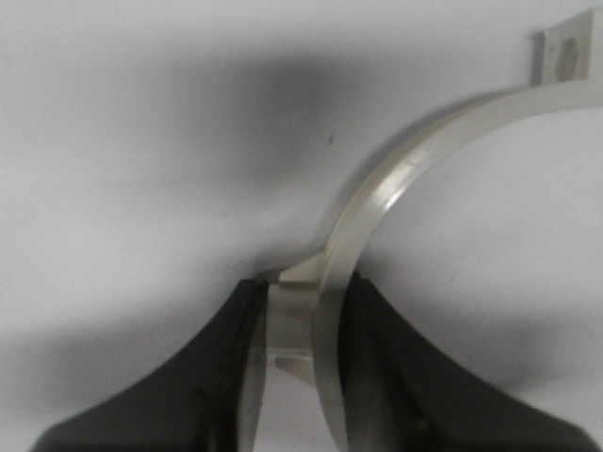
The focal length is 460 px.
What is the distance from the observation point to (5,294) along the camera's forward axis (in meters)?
0.12

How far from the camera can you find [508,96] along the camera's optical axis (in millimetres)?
110

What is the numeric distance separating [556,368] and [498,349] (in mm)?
20

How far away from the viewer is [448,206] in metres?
0.13

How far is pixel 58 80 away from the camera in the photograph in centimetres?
11.2

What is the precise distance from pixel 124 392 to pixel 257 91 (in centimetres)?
7.6

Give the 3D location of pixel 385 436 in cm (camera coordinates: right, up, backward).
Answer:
(1.4, -3.8, -7.7)

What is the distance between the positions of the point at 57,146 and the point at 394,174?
0.08 m

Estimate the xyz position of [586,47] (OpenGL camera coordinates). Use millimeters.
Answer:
(67, 37, -109)

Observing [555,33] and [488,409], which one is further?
[555,33]

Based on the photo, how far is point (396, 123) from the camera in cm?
12.3

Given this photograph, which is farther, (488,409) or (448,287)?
(448,287)

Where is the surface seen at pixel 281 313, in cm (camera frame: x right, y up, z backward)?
(-0.5, -2.7, -11.5)

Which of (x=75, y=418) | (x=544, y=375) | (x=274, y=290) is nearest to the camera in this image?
(x=75, y=418)

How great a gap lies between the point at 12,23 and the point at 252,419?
107mm

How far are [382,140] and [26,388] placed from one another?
114 mm

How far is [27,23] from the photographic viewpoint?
0.11m

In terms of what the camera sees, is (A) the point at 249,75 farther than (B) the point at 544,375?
No

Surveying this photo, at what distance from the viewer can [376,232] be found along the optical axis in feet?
0.42

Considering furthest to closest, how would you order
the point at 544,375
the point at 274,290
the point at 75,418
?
the point at 544,375, the point at 274,290, the point at 75,418

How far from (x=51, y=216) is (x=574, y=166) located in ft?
0.46

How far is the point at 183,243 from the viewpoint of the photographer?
0.12 meters

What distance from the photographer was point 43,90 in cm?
11.2
